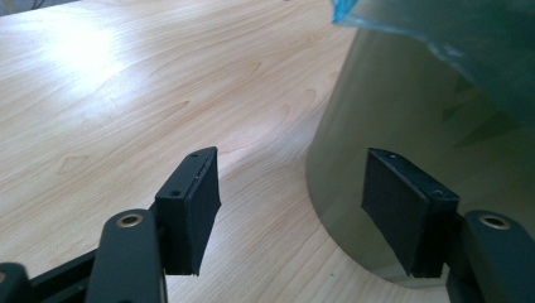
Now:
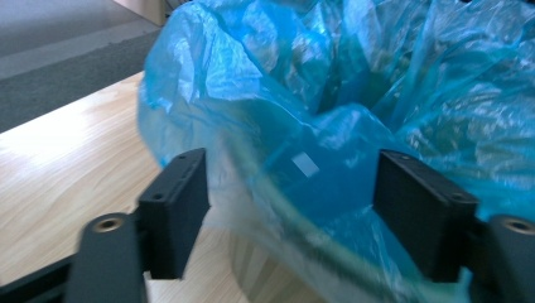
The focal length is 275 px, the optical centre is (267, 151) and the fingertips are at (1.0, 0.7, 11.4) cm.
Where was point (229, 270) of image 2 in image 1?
[305, 193]
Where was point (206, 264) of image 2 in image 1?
[276, 181]
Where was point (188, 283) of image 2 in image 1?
[253, 198]
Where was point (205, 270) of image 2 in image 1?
[274, 188]
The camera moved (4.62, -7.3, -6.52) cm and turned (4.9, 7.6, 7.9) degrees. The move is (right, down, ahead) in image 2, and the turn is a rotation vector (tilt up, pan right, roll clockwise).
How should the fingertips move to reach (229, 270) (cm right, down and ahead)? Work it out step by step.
Match in image 1: (305, 193)
Lens distortion: small
With the camera's turn undone = (305, 193) rotated by (-4.9, -7.6, -7.9) degrees = (276, 214)
Parallax in y = 214 - 270 = -56 px
Pixels from centre = 214 - 151 = 63 px
Depth = (focal length * move down - pixels from centre * move ahead) / parallax = (275 * (-7.3) - 63 * (-6.52)) / (-56) = (-2007.5 - (-410.76)) / (-56) = -1596.74 / (-56) = 28.5 cm
Right of the camera: about -4.1 cm
Down from the camera: about 12.5 cm
Offset = (right, down, depth) - fingertips = (-4.1, 12.5, 28.5) - (1.0, 0.7, 11.4) = (-5.1, 11.8, 17.1) cm
Between the fingers? no
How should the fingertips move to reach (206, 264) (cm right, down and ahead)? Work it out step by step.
Match in image 1: (276, 181)
Lens distortion: small
With the camera's turn undone = (276, 181) rotated by (-4.9, -7.6, -7.9) degrees = (245, 206)
Parallax in y = 206 - 264 = -58 px
Pixels from centre = 206 - 151 = 55 px
Depth = (focal length * move down - pixels from centre * move ahead) / parallax = (275 * (-7.3) - 55 * (-6.52)) / (-58) = (-2007.5 - (-358.6)) / (-58) = -1648.9 / (-58) = 28.4 cm
Right of the camera = (x - centre x) * depth / focal length = (206 - 267) * 28.4 / 275 = -6.3 cm
Down from the camera = (y - centre y) * depth / focal length = (264 - 151) * 28.4 / 275 = 11.7 cm
Offset = (right, down, depth) - fingertips = (-6.3, 11.7, 28.4) - (1.0, 0.7, 11.4) = (-7.3, 11.0, 17.0) cm
Between the fingers? no
